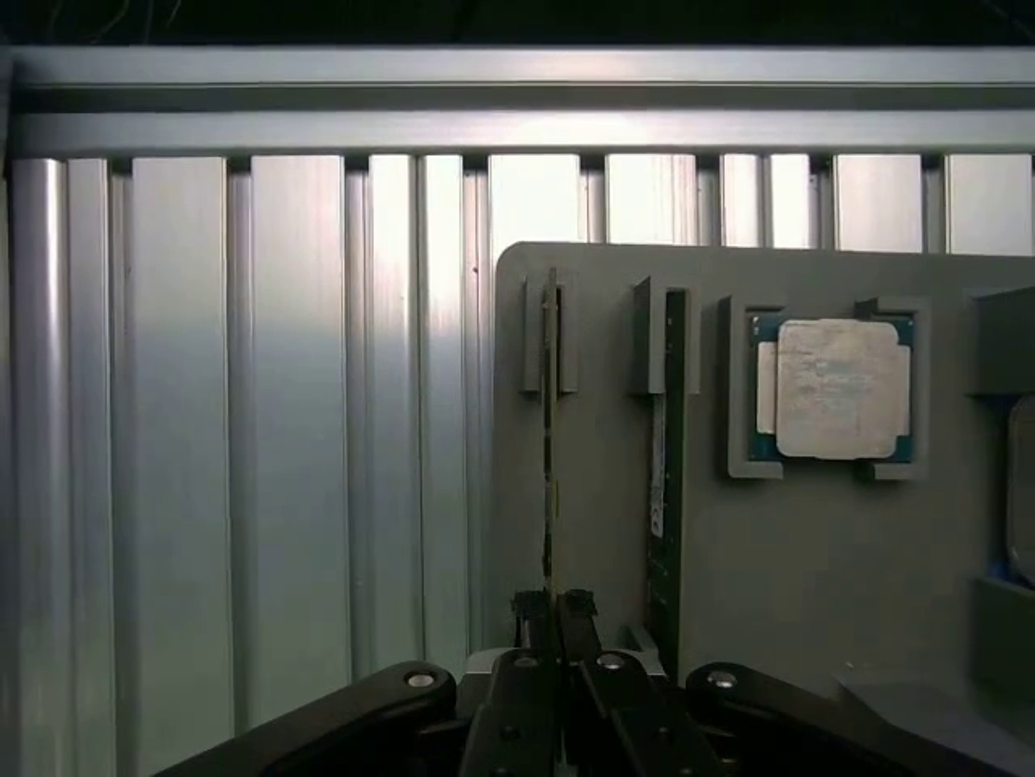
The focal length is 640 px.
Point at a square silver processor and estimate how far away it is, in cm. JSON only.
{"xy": [838, 389], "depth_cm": 19.6}
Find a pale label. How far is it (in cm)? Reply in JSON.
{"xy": [659, 458], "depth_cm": 19.6}
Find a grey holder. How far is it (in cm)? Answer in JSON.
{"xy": [807, 567], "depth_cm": 20.9}
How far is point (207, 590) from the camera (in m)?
0.21
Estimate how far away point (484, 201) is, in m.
0.22
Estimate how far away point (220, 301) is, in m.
0.21
